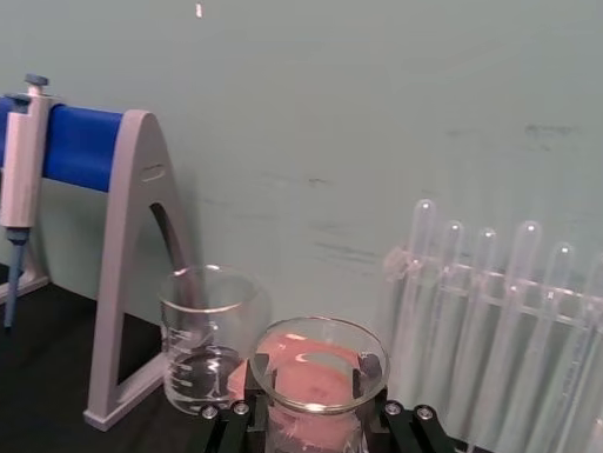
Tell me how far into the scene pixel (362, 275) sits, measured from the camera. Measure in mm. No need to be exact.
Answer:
Pixel (362, 275) sits 429 millimeters from the camera.
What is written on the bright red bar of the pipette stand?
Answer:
The bar is blue, with no visible writing.
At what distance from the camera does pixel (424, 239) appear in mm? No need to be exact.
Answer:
Relative to the camera, pixel (424, 239) sits at a depth of 385 millimeters.
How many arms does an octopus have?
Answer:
An octopus has eight arms.
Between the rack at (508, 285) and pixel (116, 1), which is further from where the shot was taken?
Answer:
Ranking pixel (116, 1) and the rack at (508, 285) by depth, the farther comes out as pixel (116, 1).
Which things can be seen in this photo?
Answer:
Pipettes on a stand, glass beakers, test tubes in a rack, a gripper, a wall and a dark tabletop.
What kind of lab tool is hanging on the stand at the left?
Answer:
Pipette
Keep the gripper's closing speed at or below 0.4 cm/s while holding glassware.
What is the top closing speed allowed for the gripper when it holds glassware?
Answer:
0.4 cm/s
